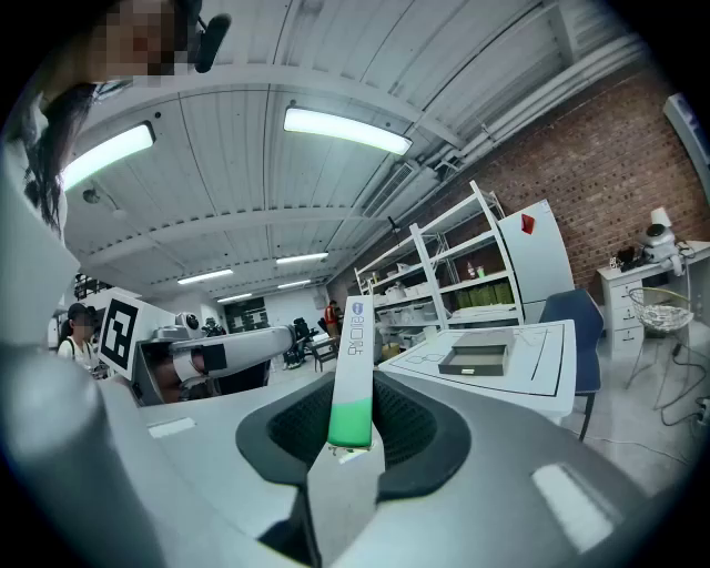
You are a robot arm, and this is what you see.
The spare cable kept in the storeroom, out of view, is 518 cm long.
### Does the point at (478, 357) or the spot at pixel (227, 317) sit farther from the camera?
the spot at pixel (227, 317)

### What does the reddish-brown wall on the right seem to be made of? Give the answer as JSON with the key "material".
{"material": "brick"}

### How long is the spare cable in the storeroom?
The spare cable is 518 cm long.

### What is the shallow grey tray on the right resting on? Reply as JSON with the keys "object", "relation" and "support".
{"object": "shallow grey tray", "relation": "on", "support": "white table"}

### Depth to the spot at pixel (392, 172), please.
2.15 m

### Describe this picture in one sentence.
A wide fisheye view of a workshop shows a white and green item at the gripper, with robot arms, shelves, tables and a few people around the room.

### Who's farther from the camera here, the spot at pixel (284, 254) or the spot at pixel (466, 373)?
the spot at pixel (284, 254)

### In terms of distance from the camera, does the spot at pixel (463, 347) exceed the spot at pixel (365, 261)?
no

